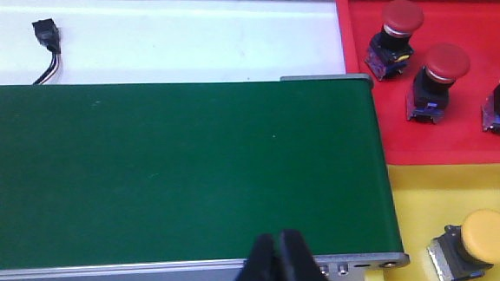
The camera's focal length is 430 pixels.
The left/right displacement of the yellow tray at pixel 434,220 relative to the tool tip is thirteen centimetres right.
Measured at the fingertips, my distance to the red tray at pixel 451,138 is thirty-five centimetres.
Moving straight along its axis, the tool tip reaches the level of the yellow tray at pixel 434,220 after twenty-three centimetres.
